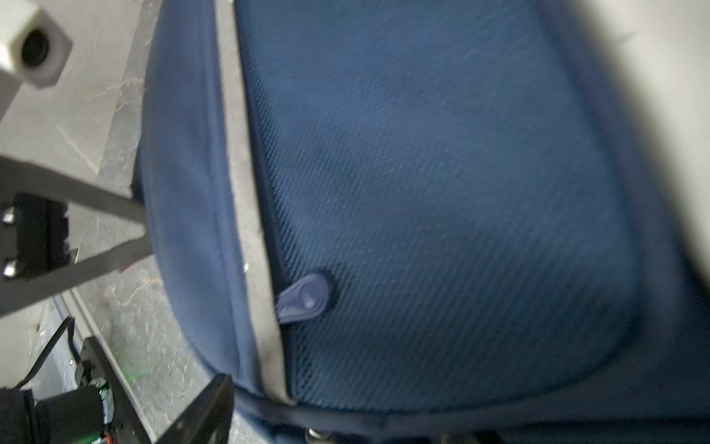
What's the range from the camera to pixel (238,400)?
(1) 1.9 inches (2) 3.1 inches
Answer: (2)
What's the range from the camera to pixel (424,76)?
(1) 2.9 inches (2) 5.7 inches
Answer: (1)
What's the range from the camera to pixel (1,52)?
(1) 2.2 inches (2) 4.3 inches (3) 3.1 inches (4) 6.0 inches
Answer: (2)
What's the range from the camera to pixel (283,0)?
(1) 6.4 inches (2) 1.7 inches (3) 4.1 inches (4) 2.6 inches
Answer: (3)
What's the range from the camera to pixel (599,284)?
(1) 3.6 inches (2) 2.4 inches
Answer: (2)
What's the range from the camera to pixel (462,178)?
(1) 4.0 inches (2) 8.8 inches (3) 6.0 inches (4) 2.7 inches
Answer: (4)
